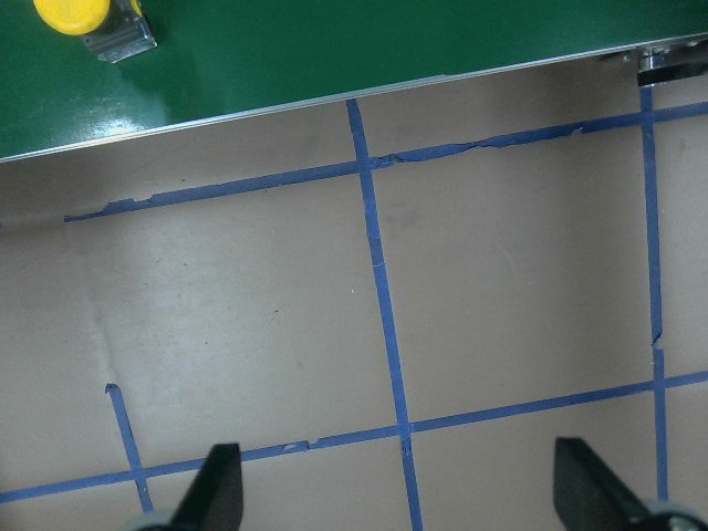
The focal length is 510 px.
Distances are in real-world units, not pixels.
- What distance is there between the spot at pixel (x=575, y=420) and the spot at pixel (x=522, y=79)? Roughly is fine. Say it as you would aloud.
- Thirty-one centimetres
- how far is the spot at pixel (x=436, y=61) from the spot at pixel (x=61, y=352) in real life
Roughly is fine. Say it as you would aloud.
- Thirty-nine centimetres
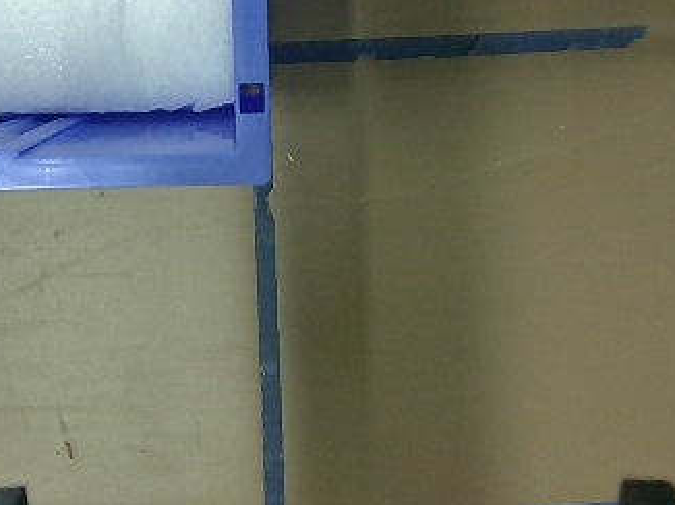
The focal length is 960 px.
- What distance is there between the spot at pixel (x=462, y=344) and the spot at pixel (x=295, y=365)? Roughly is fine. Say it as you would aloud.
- Eight centimetres
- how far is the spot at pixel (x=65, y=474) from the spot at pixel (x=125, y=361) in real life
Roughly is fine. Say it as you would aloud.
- Seven centimetres
